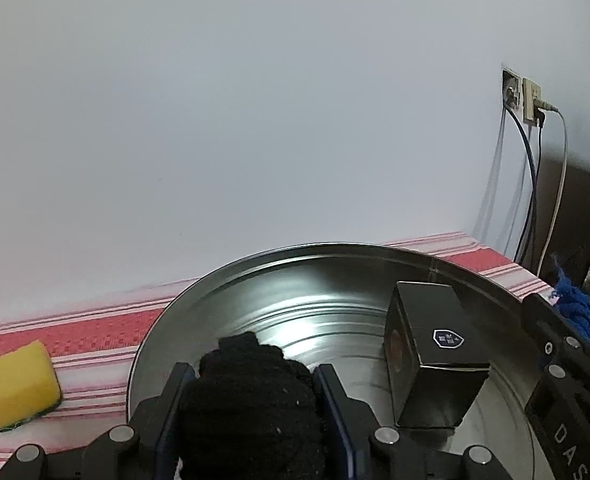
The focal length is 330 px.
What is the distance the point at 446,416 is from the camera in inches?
6.39

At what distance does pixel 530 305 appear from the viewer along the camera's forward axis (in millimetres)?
119

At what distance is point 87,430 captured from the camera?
0.524 feet

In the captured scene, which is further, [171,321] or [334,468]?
[171,321]

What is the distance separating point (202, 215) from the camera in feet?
1.068

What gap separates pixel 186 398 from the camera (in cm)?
8.3

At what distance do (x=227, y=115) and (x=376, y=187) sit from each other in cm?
20.7

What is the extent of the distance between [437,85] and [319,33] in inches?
7.55

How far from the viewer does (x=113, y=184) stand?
10.73 inches

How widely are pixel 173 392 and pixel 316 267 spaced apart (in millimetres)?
199

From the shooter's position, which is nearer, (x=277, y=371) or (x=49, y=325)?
(x=277, y=371)

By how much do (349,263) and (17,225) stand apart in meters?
0.321

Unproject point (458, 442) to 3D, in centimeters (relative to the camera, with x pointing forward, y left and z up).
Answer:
(16.3, -11.1, -12.3)

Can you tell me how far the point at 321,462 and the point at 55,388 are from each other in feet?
0.658

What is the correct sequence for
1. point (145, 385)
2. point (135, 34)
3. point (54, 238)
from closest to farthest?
1. point (145, 385)
2. point (135, 34)
3. point (54, 238)

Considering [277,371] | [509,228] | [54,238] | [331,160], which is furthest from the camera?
[509,228]

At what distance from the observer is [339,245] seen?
0.283m

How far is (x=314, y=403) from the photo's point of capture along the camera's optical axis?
9.0cm

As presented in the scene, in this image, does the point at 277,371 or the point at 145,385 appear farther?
the point at 145,385

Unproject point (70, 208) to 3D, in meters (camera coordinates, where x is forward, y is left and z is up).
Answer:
(0.259, 0.211, 0.037)

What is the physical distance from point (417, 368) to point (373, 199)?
28.7 centimetres

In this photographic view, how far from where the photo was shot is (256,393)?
0.082 meters

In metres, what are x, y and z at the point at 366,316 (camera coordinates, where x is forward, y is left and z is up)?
(0.276, -0.063, -0.065)
